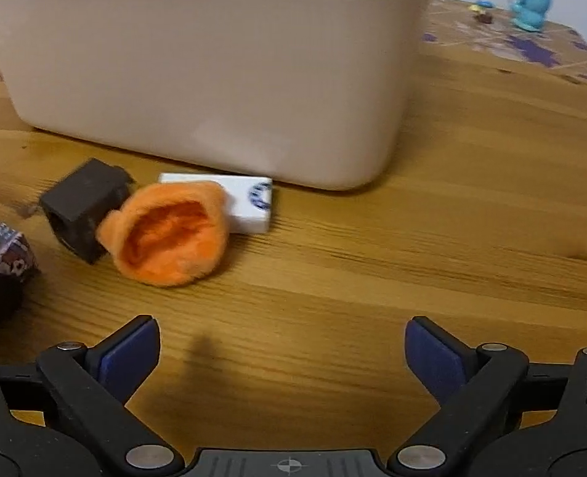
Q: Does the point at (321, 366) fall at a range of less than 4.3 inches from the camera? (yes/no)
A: No
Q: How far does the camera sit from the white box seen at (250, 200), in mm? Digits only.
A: 231
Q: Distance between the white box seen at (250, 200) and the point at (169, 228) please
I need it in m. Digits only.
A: 0.046
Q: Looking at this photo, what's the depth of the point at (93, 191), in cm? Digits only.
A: 20.8
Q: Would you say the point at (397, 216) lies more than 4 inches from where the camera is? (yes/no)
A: Yes
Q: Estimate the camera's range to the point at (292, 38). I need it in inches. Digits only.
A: 7.1
